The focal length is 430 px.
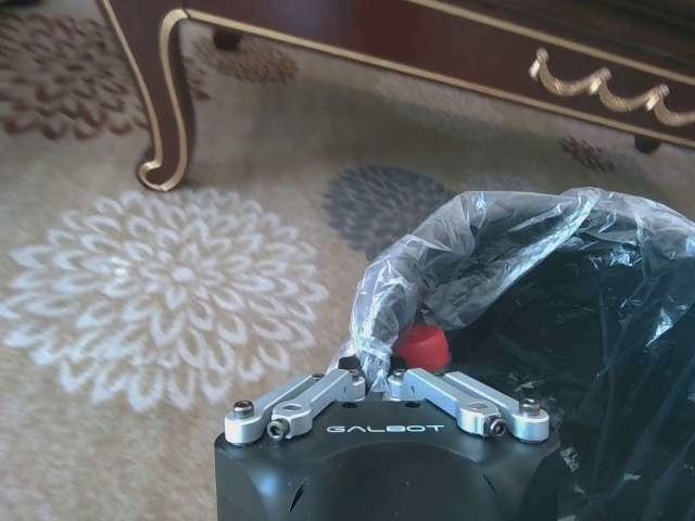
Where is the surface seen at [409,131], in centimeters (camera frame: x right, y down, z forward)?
(17.2, -37.5, 119.2)

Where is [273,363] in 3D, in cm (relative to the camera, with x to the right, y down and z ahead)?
(-10.5, 13.6, 59.9)

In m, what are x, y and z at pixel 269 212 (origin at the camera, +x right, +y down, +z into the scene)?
(-0.148, -0.102, 0.811)

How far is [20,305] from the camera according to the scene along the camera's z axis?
55.7cm

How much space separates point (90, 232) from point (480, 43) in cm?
65.4

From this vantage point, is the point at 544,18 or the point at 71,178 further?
the point at 71,178

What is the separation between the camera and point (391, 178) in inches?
39.30

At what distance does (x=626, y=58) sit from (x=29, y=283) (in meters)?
0.914

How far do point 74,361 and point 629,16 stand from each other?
864mm

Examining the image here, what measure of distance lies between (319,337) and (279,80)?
2.792 ft

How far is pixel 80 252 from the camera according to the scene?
2.100 ft

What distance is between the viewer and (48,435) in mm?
465

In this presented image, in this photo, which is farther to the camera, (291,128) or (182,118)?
(291,128)

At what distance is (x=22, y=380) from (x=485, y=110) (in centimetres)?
143.7

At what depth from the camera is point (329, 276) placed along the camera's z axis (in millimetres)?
740

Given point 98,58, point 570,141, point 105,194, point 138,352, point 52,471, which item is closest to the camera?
point 52,471

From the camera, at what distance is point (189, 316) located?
61.6cm

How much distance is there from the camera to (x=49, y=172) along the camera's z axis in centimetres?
73.4

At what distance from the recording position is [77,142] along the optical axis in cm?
80.6

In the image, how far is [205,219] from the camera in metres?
0.756

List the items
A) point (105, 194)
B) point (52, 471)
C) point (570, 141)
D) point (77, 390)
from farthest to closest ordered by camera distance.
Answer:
1. point (570, 141)
2. point (105, 194)
3. point (77, 390)
4. point (52, 471)

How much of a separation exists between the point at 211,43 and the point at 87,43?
0.324 metres

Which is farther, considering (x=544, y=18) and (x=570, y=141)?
(x=570, y=141)
